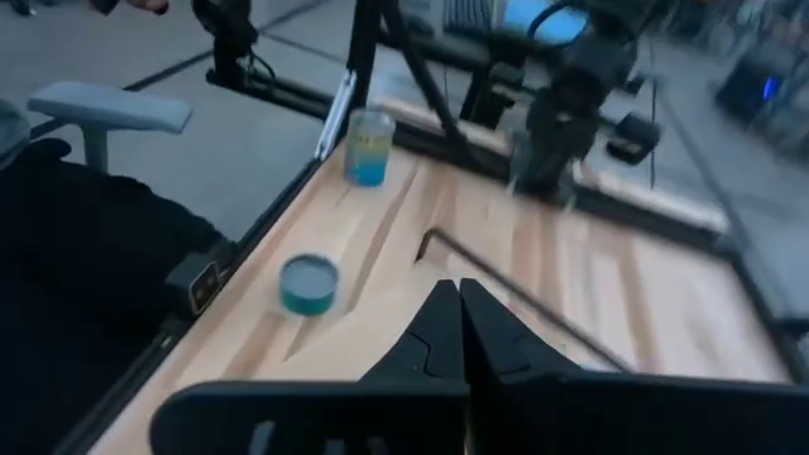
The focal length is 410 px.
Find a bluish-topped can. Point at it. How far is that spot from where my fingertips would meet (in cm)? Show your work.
Where the fingertips would meet: pixel (452, 300), depth ≈ 10.9 cm
Bluish-topped can: pixel (372, 125), depth ≈ 60.1 cm
Ahead = object depth - fingertip depth = 60.1 - 10.9 = 49.2 cm
Right of the fingertips ≈ -7.0 cm
Down from the fingertips ≈ -17.2 cm
Distance = √(ahead² + right² + down²) = √(49.2² + (-7.0)² + (-17.2)²) = 52.6 cm
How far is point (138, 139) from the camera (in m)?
1.970
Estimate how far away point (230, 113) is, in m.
2.328
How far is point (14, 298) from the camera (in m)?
0.512
